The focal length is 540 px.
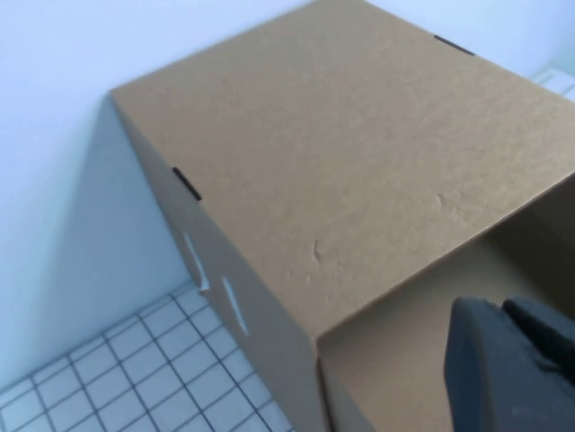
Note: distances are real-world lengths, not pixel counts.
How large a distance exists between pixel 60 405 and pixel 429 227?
50.1cm

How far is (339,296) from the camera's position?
12.50 inches

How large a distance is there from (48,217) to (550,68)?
769 mm

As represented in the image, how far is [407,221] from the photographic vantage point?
1.140 ft

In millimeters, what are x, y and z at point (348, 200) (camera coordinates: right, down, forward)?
(45, -16, 368)

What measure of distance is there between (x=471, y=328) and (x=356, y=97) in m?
0.371

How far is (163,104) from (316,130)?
147 millimetres

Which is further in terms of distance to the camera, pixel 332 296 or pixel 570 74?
pixel 570 74

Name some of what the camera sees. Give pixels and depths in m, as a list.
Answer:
- broad flat cardboard panel (360, 162): 0.392 m

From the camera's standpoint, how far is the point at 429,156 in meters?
0.386

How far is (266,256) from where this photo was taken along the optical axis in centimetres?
34.8

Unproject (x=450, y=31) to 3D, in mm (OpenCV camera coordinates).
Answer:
(213, -243, 694)

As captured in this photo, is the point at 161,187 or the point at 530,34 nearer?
the point at 161,187

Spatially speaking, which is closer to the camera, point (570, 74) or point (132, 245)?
point (132, 245)

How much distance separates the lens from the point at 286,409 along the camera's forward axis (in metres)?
0.551

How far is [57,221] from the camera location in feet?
1.857

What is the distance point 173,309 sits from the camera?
2.314 feet

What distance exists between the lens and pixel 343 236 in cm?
34.7
